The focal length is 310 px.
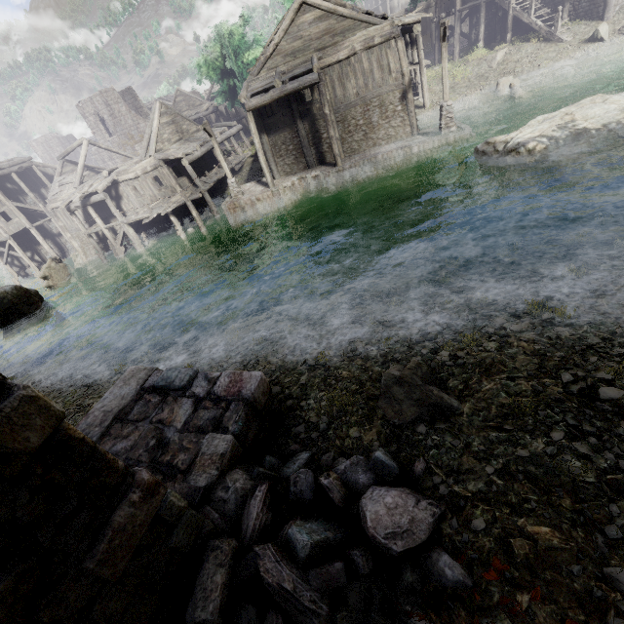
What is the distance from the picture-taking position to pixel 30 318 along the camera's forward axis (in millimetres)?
20719

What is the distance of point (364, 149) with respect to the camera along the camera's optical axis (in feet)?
70.0

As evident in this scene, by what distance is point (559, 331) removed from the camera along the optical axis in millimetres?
5723

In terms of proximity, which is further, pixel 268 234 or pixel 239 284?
pixel 268 234

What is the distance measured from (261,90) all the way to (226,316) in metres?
16.0

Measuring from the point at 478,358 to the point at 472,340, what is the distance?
0.59 meters

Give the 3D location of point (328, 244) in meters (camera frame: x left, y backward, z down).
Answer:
(-0.75, -14.52, -3.15)

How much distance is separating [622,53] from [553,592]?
28784mm

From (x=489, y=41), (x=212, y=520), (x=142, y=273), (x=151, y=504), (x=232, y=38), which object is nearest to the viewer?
(x=151, y=504)

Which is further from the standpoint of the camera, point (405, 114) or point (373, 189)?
point (405, 114)

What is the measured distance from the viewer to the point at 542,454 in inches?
153

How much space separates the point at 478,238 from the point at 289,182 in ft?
45.3

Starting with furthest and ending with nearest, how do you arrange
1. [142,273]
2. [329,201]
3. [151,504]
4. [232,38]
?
[232,38]
[142,273]
[329,201]
[151,504]

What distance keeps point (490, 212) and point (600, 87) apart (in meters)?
13.4

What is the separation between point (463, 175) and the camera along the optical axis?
15289mm

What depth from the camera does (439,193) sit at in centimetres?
1465

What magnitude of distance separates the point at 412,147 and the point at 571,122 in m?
8.16

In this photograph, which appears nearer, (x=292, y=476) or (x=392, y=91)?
(x=292, y=476)

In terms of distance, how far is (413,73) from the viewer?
2572 centimetres

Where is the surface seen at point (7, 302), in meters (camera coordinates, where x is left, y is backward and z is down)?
(18.95, -19.41, -0.58)

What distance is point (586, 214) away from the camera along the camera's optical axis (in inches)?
373

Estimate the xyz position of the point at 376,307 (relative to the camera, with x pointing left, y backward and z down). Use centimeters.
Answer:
(-183, -882, -12)

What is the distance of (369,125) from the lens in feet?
67.2
